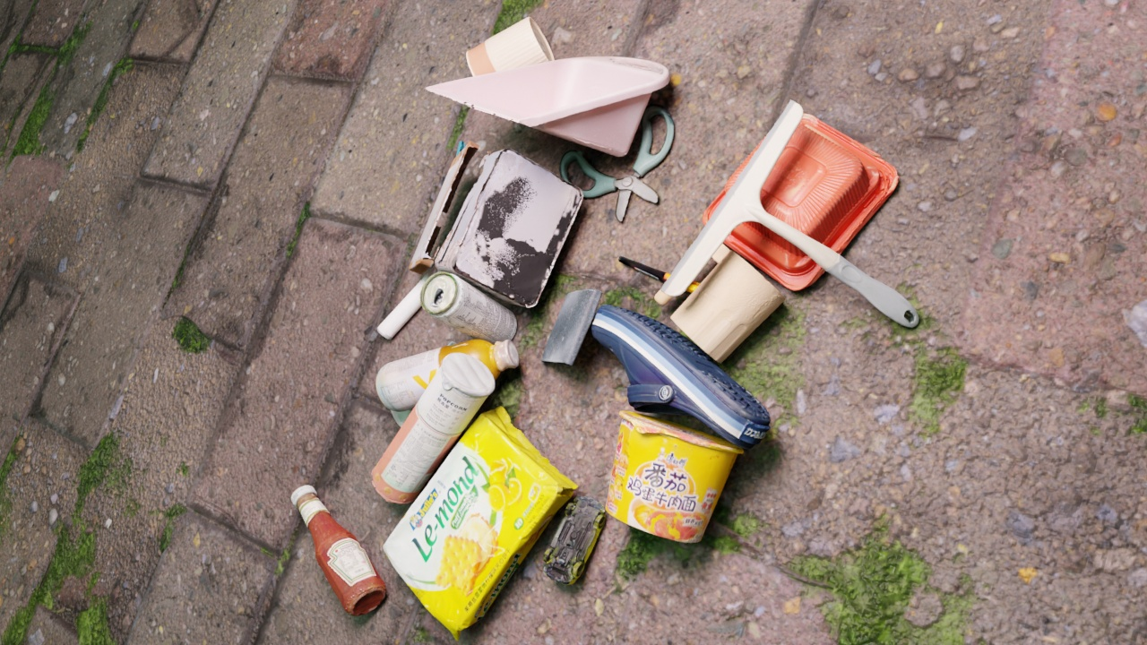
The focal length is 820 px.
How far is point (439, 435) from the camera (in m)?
0.997
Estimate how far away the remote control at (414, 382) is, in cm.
112.9
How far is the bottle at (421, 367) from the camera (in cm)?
107.2
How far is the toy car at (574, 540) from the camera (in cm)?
96.1
